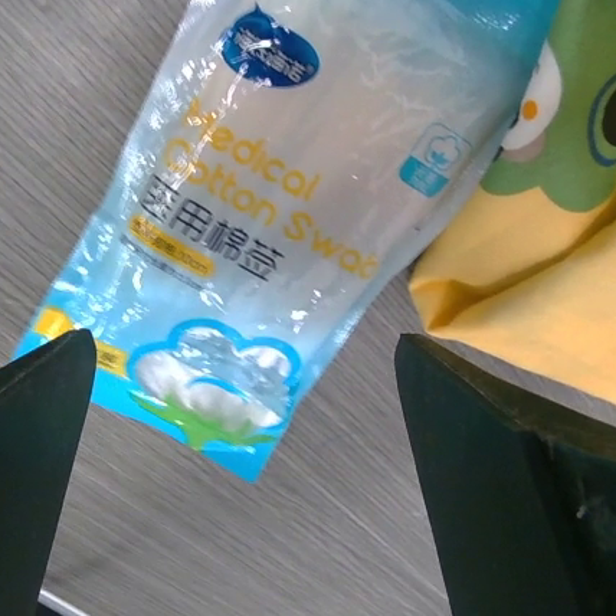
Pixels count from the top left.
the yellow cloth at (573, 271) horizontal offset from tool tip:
right by 9 cm
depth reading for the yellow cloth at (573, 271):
15 cm
